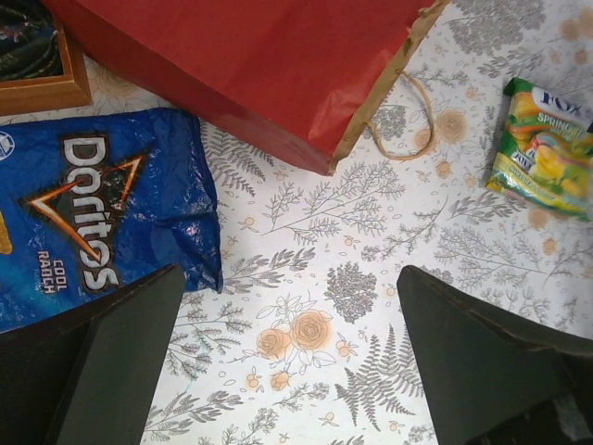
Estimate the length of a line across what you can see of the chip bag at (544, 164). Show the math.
Real span ≈ 13.1 cm
Endpoints: (537, 203), (557, 97)
Span in the image = sqrt((557 - 537)^2 + (203 - 97)^2) = 108 px
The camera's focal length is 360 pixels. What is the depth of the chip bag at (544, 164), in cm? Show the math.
Depth = focal length * real span / span in the image = 360 * 13.1 / 108 = 43.7 cm
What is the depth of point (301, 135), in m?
0.213
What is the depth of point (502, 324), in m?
0.086
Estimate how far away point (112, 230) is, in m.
0.307
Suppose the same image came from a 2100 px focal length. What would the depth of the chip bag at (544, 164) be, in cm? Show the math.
Depth = focal length * real span / span in the image = 2100 * 13.1 / 108 = 254.7 cm
